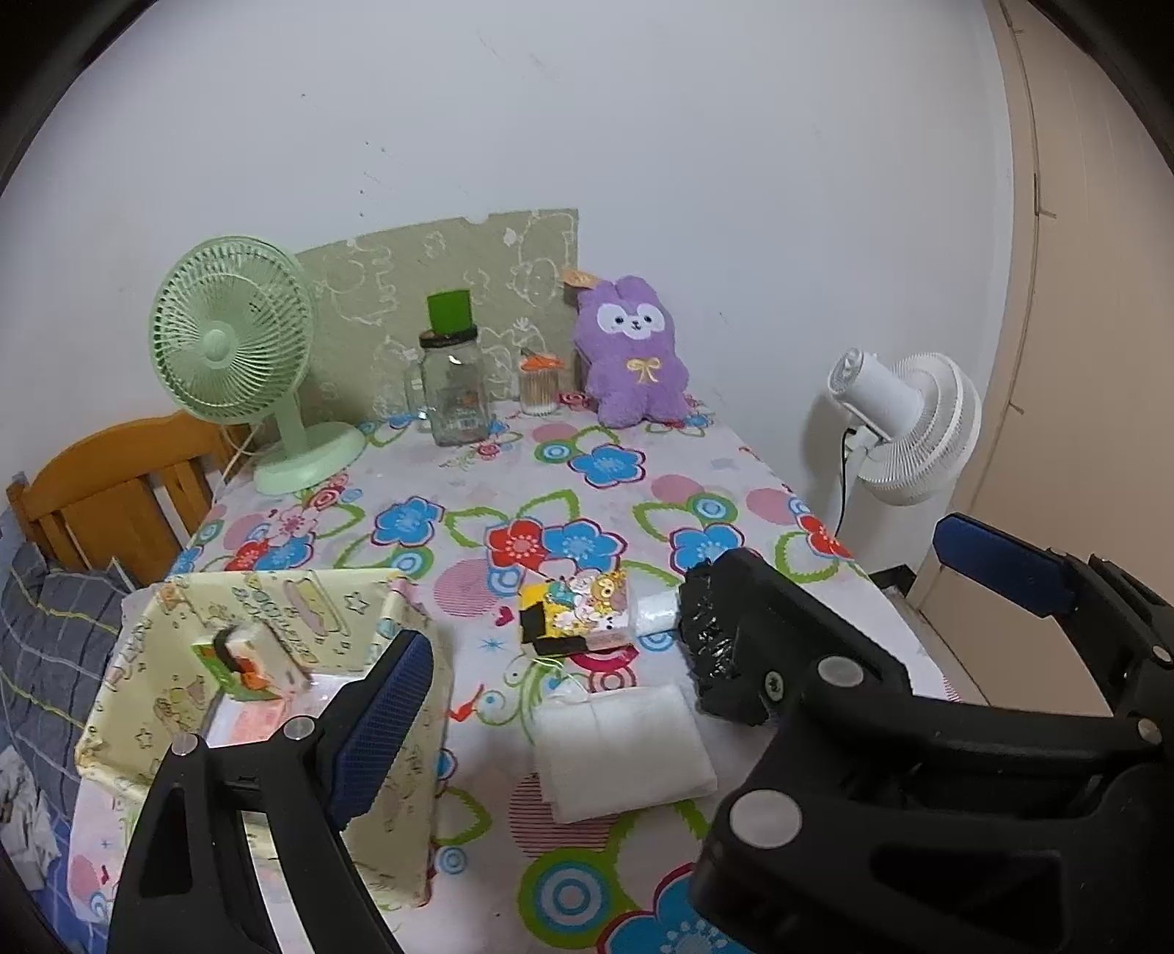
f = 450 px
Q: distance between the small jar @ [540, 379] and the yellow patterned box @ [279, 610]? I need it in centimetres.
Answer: 43.9
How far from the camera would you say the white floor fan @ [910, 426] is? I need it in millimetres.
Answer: 590
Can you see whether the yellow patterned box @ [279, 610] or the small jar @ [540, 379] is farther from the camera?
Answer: small jar
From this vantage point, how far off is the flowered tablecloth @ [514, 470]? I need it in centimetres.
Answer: 48.2
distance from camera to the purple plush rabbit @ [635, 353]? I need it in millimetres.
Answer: 536
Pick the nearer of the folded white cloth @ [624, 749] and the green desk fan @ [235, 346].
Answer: folded white cloth
